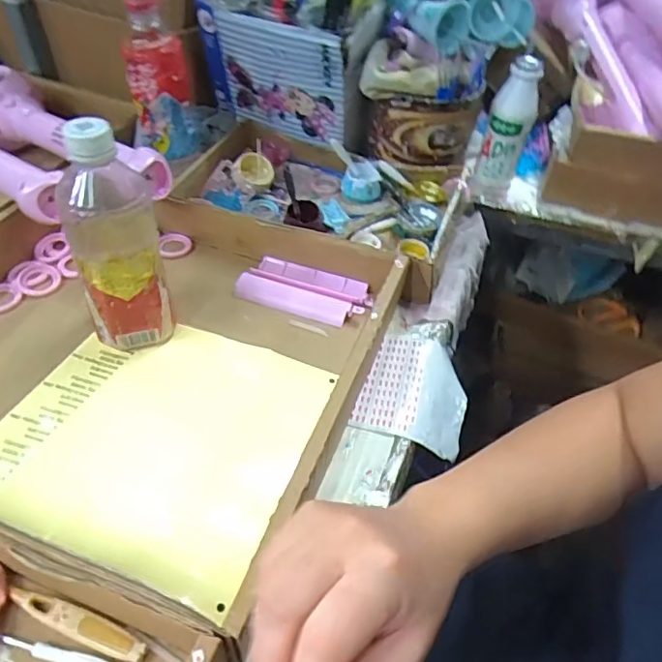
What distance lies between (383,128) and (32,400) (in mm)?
470

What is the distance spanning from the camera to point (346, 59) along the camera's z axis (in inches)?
22.09

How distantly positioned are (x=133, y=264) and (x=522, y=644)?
38.1cm

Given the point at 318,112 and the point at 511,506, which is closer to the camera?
the point at 511,506

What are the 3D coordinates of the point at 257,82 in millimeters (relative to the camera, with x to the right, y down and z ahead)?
(-84, -286, 624)

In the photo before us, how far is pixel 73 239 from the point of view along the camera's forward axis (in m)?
0.403

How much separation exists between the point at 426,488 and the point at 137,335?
0.277m

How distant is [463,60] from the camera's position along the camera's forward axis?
0.609 m

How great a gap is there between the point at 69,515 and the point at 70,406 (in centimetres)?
9.1

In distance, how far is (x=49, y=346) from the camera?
0.480 m

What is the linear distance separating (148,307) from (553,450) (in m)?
0.318

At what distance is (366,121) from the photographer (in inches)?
25.10

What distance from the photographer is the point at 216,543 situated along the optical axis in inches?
14.13

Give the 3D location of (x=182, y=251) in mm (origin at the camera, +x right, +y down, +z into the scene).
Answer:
(-152, -82, 554)

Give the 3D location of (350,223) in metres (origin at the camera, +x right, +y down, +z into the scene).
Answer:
(0.022, -0.119, 0.595)

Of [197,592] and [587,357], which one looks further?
[587,357]

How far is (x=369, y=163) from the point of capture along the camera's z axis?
64.4 cm

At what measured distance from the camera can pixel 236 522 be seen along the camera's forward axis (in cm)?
37.2

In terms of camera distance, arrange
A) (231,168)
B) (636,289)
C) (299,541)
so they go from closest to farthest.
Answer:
(299,541) < (231,168) < (636,289)

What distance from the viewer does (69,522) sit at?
35.0 cm

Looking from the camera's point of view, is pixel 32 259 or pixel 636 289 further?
pixel 636 289

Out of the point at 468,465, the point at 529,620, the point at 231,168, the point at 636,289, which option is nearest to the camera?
the point at 468,465

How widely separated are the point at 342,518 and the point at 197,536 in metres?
0.161
